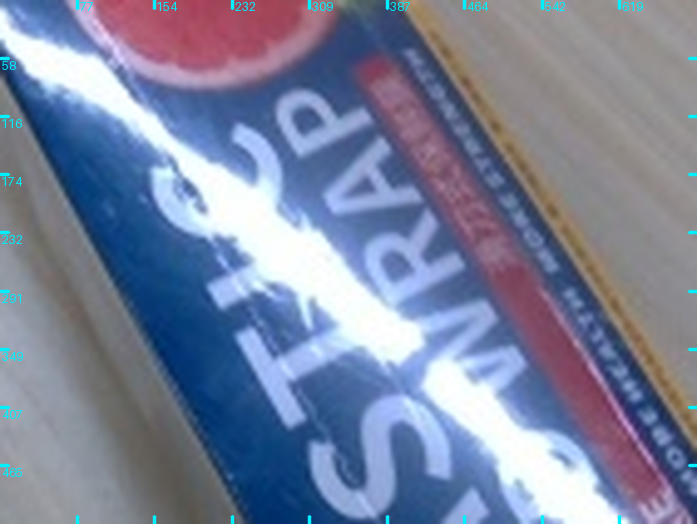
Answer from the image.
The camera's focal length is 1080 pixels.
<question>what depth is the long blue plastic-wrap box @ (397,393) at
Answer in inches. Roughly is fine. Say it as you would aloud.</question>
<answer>Four inches.</answer>
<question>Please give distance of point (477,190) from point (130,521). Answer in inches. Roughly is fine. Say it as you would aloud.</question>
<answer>Three inches.</answer>
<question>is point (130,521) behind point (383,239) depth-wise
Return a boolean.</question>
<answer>True</answer>
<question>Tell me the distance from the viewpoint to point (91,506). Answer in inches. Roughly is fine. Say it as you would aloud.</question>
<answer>Six inches.</answer>
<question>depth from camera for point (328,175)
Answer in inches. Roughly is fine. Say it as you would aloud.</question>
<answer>Five inches.</answer>
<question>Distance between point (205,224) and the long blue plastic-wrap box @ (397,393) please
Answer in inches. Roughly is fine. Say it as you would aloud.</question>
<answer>One inch.</answer>
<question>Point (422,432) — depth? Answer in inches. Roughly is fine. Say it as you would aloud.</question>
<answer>Four inches.</answer>
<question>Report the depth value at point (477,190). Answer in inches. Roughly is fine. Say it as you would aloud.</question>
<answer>Five inches.</answer>
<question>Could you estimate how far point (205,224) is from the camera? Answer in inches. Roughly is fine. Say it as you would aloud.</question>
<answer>Five inches.</answer>
